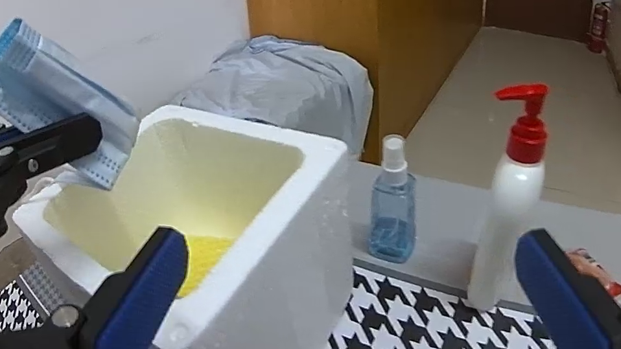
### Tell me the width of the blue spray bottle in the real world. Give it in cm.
3.7 cm

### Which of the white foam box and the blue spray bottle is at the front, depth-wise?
The white foam box

